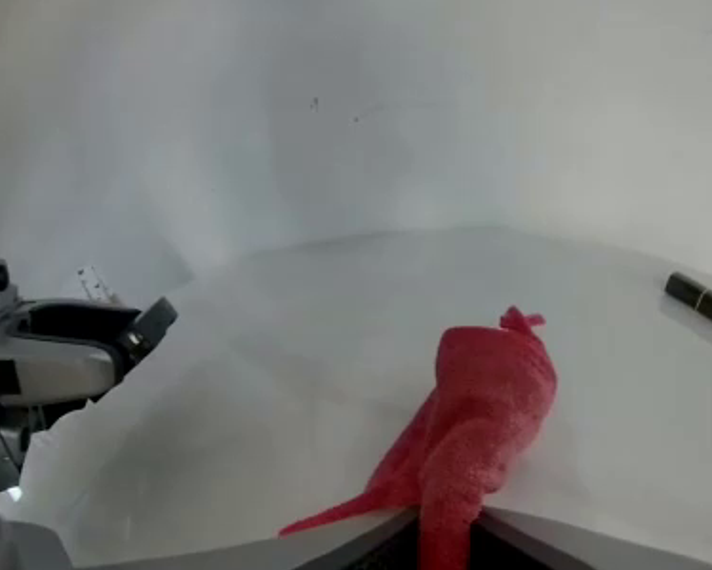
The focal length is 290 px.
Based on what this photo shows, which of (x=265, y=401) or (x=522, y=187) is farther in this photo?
(x=522, y=187)

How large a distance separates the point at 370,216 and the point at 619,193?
38.0 cm

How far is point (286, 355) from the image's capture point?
25.8 cm

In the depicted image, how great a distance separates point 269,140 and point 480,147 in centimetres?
32.1

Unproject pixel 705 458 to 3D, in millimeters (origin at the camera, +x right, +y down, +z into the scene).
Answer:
(189, 86, 62)

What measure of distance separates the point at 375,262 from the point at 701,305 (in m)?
0.37

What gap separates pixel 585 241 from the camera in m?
0.35

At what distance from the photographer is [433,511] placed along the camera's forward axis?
0.07 metres

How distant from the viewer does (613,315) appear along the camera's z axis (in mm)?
184

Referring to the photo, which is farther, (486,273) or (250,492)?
(486,273)

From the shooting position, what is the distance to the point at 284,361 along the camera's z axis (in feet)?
0.83

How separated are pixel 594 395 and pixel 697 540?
10.6 centimetres

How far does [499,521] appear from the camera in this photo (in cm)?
6.1

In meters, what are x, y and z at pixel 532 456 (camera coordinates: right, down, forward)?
(0.090, 0.089, 0.113)

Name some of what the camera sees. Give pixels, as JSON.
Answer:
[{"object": "cloth", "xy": [473, 424]}]

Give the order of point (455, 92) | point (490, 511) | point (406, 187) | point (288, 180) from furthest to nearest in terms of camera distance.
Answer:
1. point (288, 180)
2. point (406, 187)
3. point (455, 92)
4. point (490, 511)

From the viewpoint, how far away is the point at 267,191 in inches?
20.58

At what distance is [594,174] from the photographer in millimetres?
312
